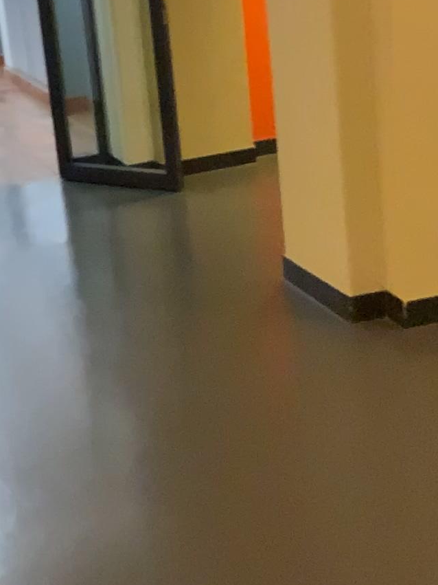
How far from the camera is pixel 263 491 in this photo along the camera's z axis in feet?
9.24

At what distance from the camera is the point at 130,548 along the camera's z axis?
261 centimetres

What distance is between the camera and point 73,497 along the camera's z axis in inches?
112

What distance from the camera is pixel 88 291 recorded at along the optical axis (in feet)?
14.3

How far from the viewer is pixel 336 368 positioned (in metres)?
3.47

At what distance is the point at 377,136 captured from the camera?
3581 millimetres

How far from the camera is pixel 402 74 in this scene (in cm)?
349

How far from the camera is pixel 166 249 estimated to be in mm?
4773

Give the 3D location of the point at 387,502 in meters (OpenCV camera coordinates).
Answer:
(0.39, 0.49, 2.73)

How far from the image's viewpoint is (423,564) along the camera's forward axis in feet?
8.16
